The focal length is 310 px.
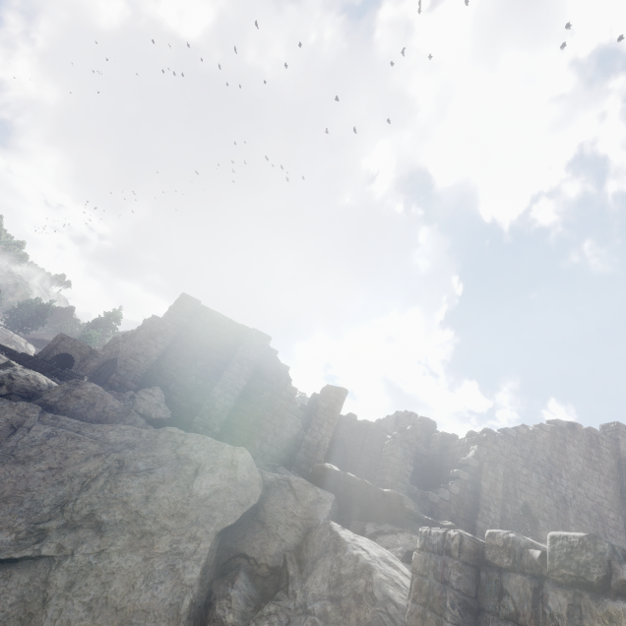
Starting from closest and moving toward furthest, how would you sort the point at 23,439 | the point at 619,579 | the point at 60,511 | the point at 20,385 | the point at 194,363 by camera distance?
the point at 619,579
the point at 60,511
the point at 23,439
the point at 20,385
the point at 194,363

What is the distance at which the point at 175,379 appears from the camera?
16435mm

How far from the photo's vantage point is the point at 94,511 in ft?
29.1

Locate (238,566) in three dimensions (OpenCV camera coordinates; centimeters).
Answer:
(-212, 727, 895)

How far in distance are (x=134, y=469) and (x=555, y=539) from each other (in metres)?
11.1

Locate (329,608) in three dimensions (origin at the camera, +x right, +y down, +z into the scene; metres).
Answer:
(0.37, 6.74, 7.11)

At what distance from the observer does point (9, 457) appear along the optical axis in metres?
9.80

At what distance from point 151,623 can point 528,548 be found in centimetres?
825

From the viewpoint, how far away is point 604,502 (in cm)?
1889

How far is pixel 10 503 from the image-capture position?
28.7 ft

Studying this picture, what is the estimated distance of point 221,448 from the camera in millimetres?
11461

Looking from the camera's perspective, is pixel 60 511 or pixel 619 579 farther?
pixel 60 511

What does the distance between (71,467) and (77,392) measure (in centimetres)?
424

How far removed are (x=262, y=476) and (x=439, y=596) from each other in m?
8.33

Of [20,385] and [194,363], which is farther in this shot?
[194,363]

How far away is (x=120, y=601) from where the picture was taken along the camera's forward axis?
7.32 m

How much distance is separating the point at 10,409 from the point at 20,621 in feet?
23.1

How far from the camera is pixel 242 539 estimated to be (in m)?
9.53

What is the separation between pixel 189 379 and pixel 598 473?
25.5 meters

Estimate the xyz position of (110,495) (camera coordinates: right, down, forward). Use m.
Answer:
(-5.98, 5.44, 9.29)

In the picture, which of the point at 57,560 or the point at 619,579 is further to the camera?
the point at 57,560

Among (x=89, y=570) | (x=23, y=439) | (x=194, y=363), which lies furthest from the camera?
(x=194, y=363)

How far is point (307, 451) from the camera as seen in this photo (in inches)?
631
